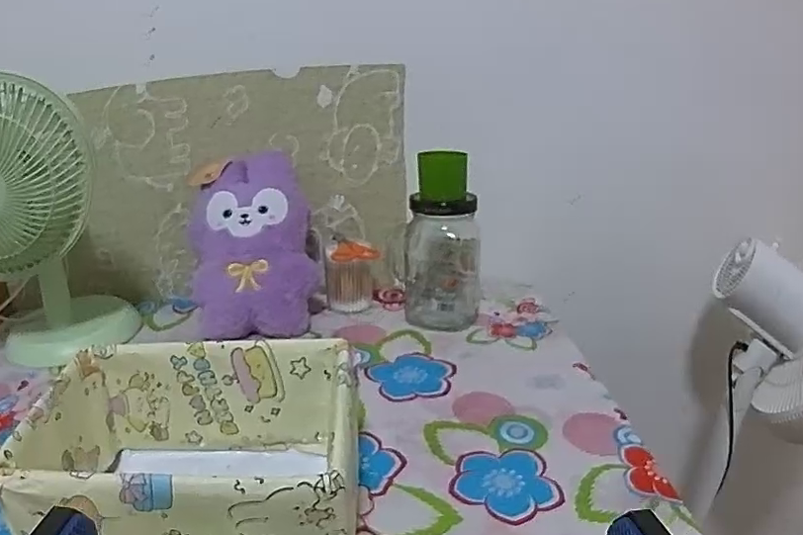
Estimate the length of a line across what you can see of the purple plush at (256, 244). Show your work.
Real size ~ 12.7 cm
Opposite edges: (193, 247), (306, 242)
Size in pixels = sqrt((306 - 193)**2 + (247 - 242)**2) = 113 px
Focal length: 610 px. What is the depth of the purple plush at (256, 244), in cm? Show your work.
Depth = focal length * real size / size in pixels = 610 * 12.7 / 113 = 68.6 cm
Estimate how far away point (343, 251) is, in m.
0.663
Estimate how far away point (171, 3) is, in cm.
62.7
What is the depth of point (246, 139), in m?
0.703
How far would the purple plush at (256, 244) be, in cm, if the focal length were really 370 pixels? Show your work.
Depth = focal length * real size / size in pixels = 370 * 12.7 / 113 = 41.6 cm
